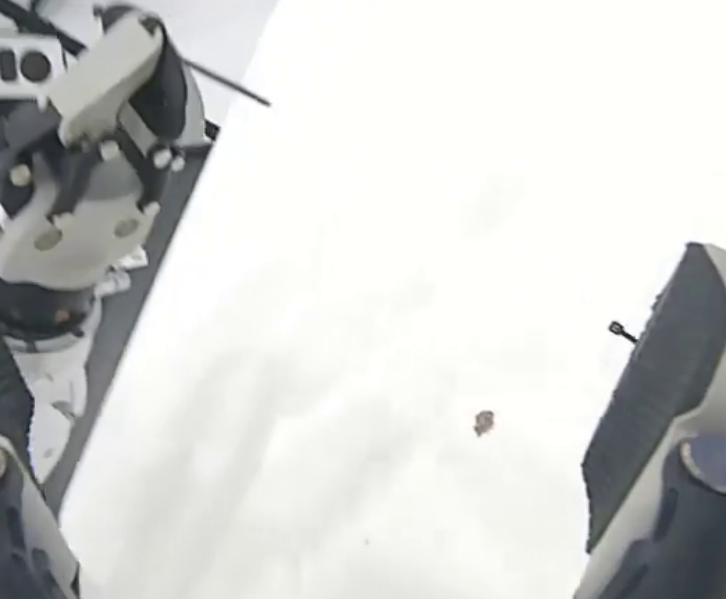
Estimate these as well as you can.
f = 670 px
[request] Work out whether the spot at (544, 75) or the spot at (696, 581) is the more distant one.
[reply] spot at (544, 75)
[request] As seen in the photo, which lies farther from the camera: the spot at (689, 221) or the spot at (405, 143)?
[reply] spot at (405, 143)
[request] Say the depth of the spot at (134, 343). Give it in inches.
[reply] 25.5
